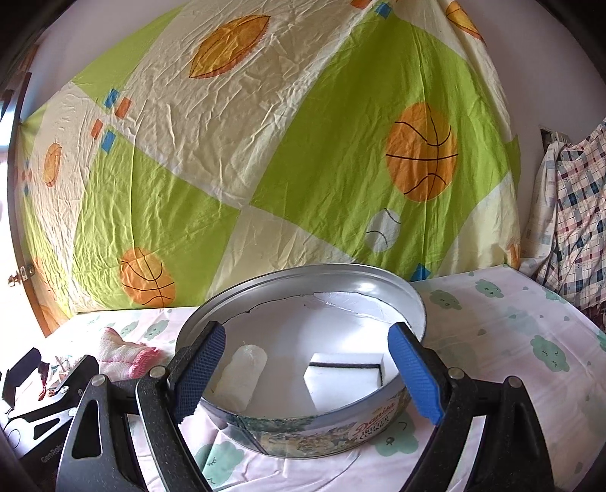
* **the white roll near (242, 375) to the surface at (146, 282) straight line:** 32.8 cm.
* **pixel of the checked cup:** Not found.
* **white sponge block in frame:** Y.
